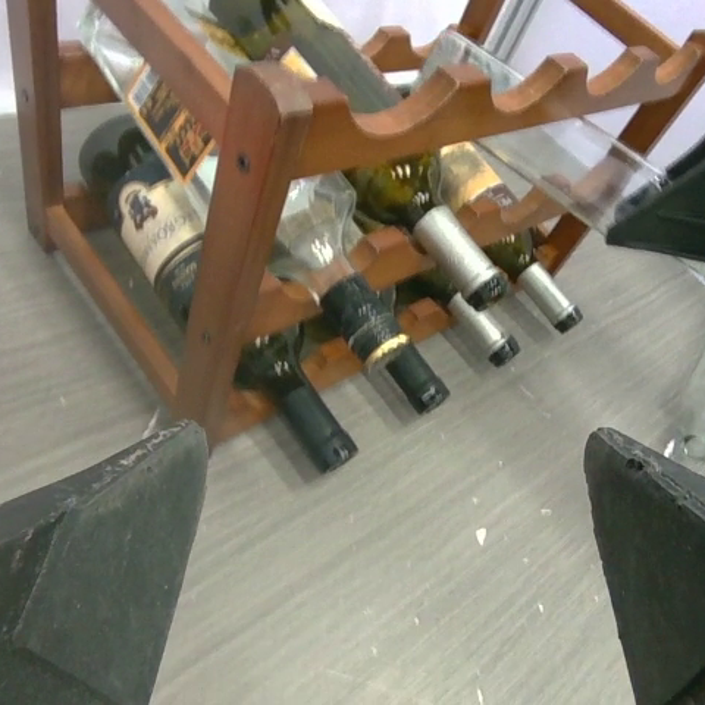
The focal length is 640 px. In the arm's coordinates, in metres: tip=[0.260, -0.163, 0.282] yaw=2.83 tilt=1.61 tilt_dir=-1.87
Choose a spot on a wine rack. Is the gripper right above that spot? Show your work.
Wine rack: at (285, 125)
Where the gripper would land: below the image
Offset right in the image ≈ -0.041 m
Offset up in the image ≈ 0.127 m
Image right, in the arm's axes = (cos(yaw), sin(yaw)) = (cos(2.83), sin(2.83)) = (-0.952, 0.307)
Image up, in the arm's axes = (-sin(yaw), cos(yaw)) = (-0.307, -0.952)
Move = offset right * image right + offset up * image up = -0.041 * (-0.952, 0.307) + 0.127 * (-0.307, -0.952) = (0.000, -0.133) m
New position = tip + move = (0.260, -0.163) + (0.000, -0.133) = (0.260, -0.296) m
Distance to move = sqrt(0.000^2 + (-0.133)^2) = 0.133 m
Lined up (within 0.02 m)? 0.133 >= 0.02, so no
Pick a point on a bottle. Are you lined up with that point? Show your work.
Bottle: at (259, 28)
Where the gripper would land: below the image
Offset right in the image ≈ -0.075 m
Offset up in the image ≈ 0.359 m
Image right, in the arm's axes = (cos(yaw), sin(yaw)) = (cos(2.83), sin(2.83)) = (-0.952, 0.307)
Image up, in the arm's axes = (-sin(yaw), cos(yaw)) = (-0.307, -0.952)
Move = offset right * image right + offset up * image up = -0.075 * (-0.952, 0.307) + 0.359 * (-0.307, -0.952) = (-0.039, -0.365) m
New position = tip + move = (0.260, -0.163) + (-0.039, -0.365) = (0.221, -0.528) m
Distance to move = sqrt((-0.039)^2 + (-0.365)^2) = 0.367 m
Lined up (within 0.02 m)? 0.367 >= 0.02, so no
